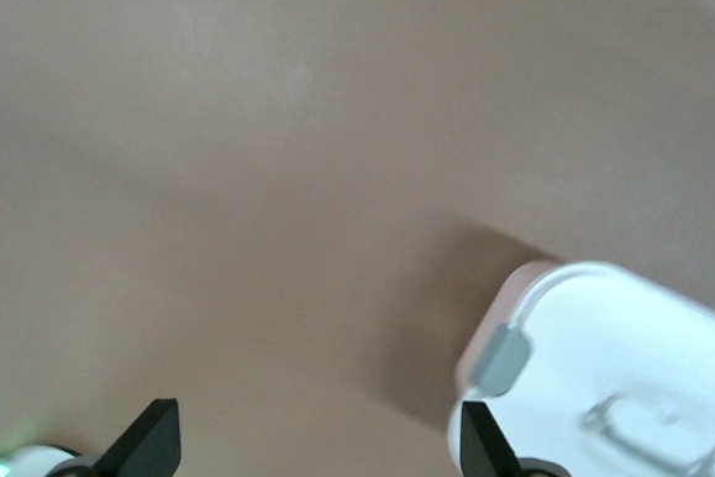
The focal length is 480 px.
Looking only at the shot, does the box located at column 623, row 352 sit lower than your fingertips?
no

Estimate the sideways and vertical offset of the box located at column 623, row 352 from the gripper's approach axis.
0.25 metres to the right / 0.06 metres down

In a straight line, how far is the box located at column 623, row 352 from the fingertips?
0.36 metres

